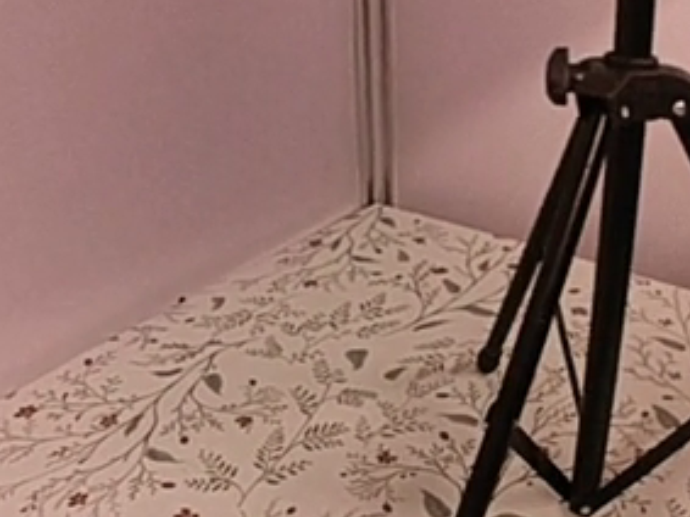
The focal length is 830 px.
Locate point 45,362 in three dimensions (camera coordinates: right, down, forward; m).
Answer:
(-0.263, 0.088, 0.692)

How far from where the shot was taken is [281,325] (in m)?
0.730

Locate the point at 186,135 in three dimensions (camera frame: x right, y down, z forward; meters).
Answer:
(-0.149, -0.115, 0.767)

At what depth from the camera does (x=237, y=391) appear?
2.103ft

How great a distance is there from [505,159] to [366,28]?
8.61 inches

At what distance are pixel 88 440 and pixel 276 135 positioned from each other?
39.8 cm

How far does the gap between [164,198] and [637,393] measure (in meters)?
0.453

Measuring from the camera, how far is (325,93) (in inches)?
35.90

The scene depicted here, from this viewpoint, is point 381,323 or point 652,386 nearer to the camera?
point 652,386

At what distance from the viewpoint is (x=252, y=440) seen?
1.919ft

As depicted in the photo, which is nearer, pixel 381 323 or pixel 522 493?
pixel 522 493

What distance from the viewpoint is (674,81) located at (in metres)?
0.358

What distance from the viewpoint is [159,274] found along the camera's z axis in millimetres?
780

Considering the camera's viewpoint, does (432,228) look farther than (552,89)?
Yes

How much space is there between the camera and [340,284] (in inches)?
31.38

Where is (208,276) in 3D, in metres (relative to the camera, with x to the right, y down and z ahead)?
(-0.137, 0.018, 0.826)

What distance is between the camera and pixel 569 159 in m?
0.366

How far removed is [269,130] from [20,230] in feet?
0.974

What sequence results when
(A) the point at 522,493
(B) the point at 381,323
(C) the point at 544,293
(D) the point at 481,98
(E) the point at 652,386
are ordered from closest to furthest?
1. (C) the point at 544,293
2. (A) the point at 522,493
3. (E) the point at 652,386
4. (B) the point at 381,323
5. (D) the point at 481,98

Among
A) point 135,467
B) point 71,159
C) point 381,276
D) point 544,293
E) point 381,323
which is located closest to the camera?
point 544,293

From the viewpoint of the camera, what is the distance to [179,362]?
68.3 cm

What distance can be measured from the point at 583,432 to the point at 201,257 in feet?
1.527

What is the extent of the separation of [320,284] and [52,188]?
272 mm
